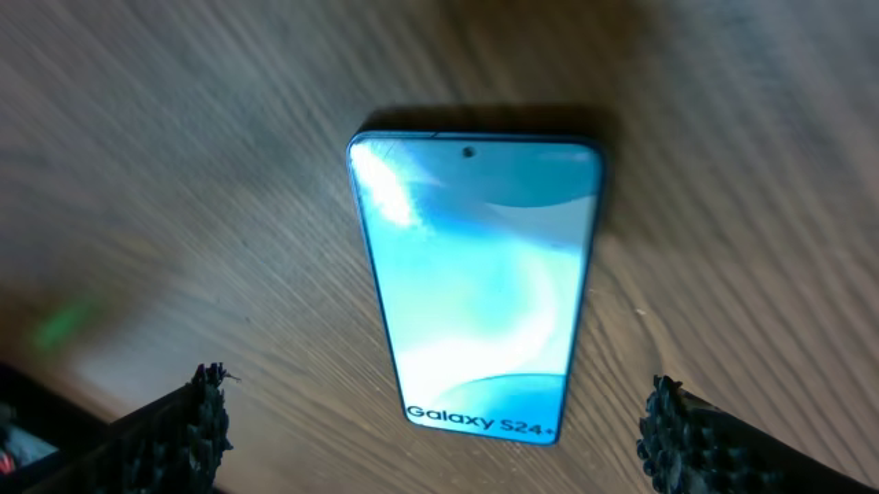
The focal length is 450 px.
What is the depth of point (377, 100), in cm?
13.2
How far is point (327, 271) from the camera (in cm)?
18.0
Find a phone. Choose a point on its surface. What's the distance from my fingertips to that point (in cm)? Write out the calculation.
Where the fingertips would meet: pixel (436, 405), depth ≈ 9.5 cm
Phone: pixel (477, 201), depth ≈ 13.6 cm
Forward = object depth − fingertip depth = 13.6 − 9.5 = 4.1 cm
Right of the fingertips ≈ 1.2 cm
Down from the fingertips ≈ -4.8 cm
Total distance = √(forward² + right² + down²) = √(4.1² + 1.2² + (-4.8)²) = 6.4 cm
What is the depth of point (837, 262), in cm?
13.5
